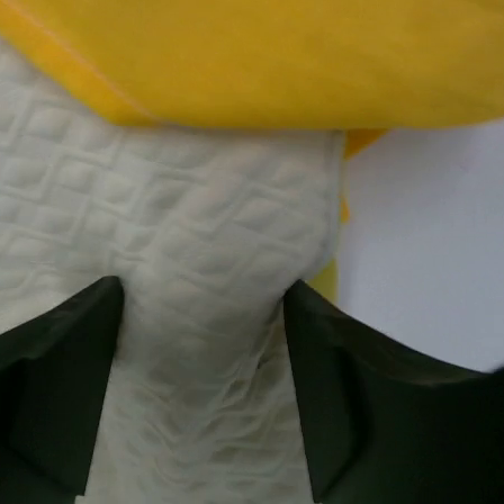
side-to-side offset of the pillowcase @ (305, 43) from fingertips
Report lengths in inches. right by 1.1 in
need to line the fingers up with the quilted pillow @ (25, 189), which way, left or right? left
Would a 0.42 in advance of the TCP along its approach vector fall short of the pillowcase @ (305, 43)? yes
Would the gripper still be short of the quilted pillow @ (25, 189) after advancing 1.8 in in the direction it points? no
